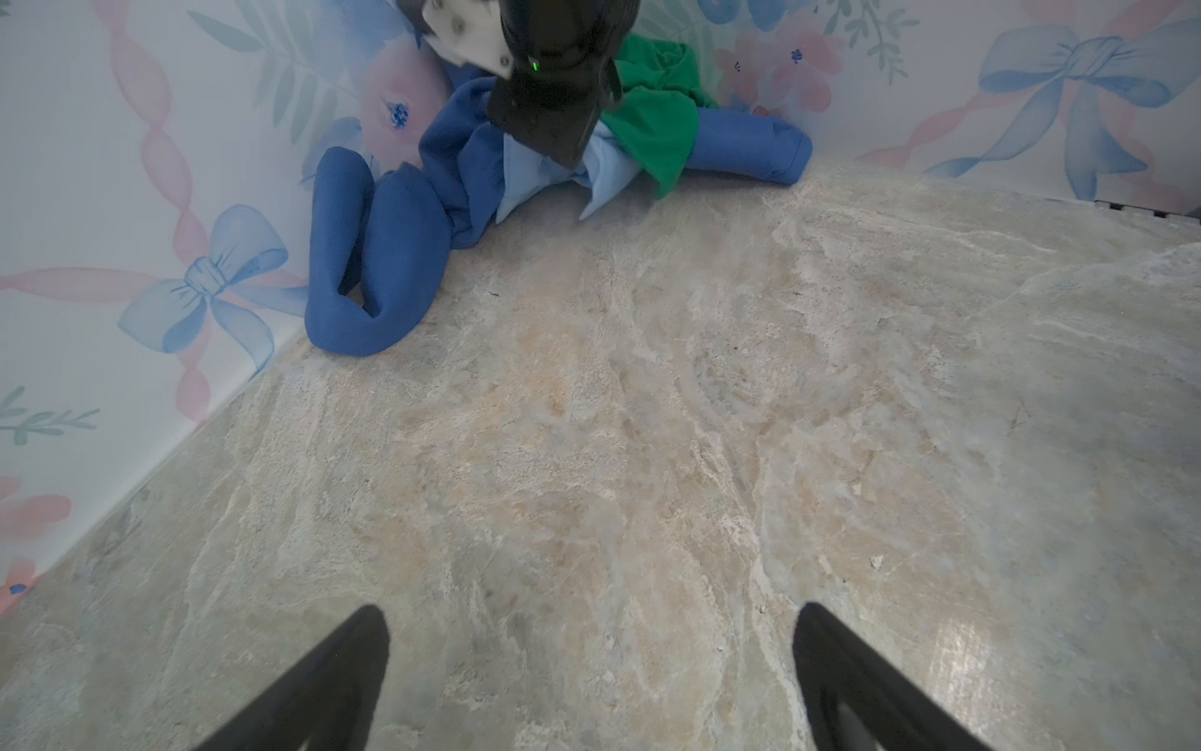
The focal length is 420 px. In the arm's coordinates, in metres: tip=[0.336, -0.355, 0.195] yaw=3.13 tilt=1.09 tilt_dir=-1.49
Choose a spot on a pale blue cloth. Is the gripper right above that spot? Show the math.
Pale blue cloth: at (540, 176)
Spot straight below the gripper: (645, 667)
Gap right in the image ≈ -0.068 m
Gap up in the image ≈ 0.378 m
Image right, in the arm's axes = (cos(yaw), sin(yaw)) = (cos(3.13), sin(3.13)) = (-1.000, 0.012)
Image up, in the arm's axes = (-sin(yaw), cos(yaw)) = (-0.012, -1.000)
Move = gap right × image right + gap up × image up = -0.068 × (-1.000, 0.012) + 0.378 × (-0.012, -1.000) = (0.063, -0.379) m
Goal = tip + move = (0.336, -0.355) + (0.063, -0.379) = (0.399, -0.734) m
Distance to move = √(0.063² + (-0.379)²) = 0.384 m
Lined up (within 0.02 m)? 0.384 ≥ 0.02, so no
